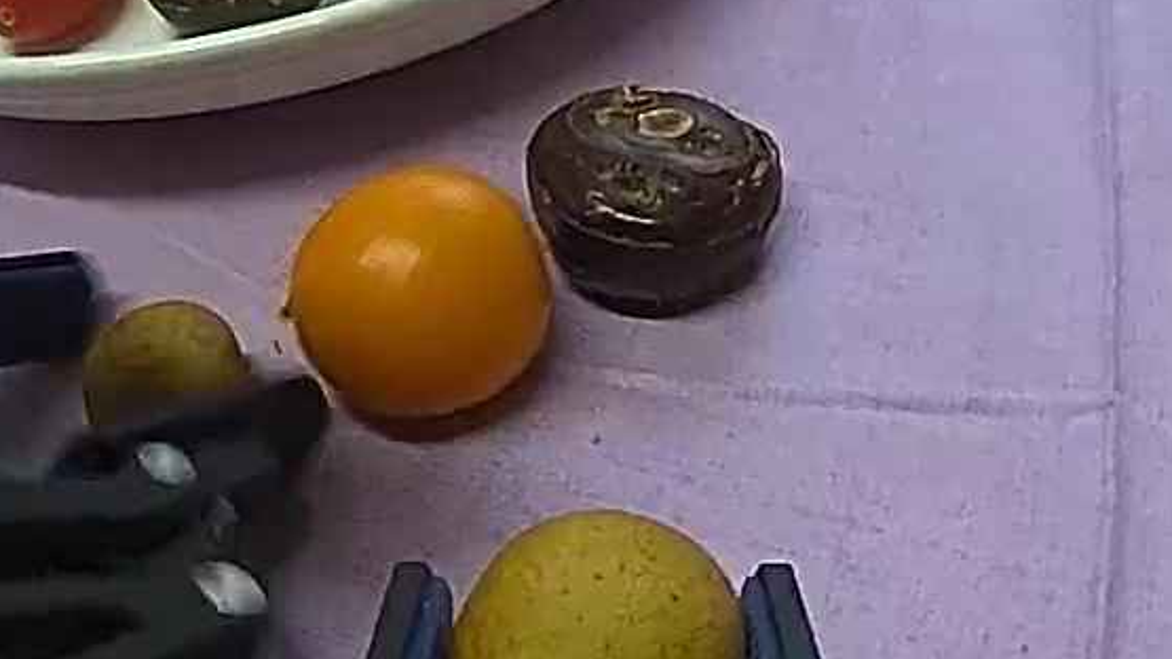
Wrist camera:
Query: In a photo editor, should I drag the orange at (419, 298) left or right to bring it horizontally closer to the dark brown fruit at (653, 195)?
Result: right
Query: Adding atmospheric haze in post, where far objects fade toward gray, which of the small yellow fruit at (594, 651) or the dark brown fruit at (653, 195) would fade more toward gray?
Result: the dark brown fruit
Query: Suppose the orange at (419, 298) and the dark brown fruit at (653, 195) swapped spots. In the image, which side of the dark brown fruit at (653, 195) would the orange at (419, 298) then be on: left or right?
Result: right
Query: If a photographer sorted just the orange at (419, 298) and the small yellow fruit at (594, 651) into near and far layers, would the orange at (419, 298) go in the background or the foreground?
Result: the background
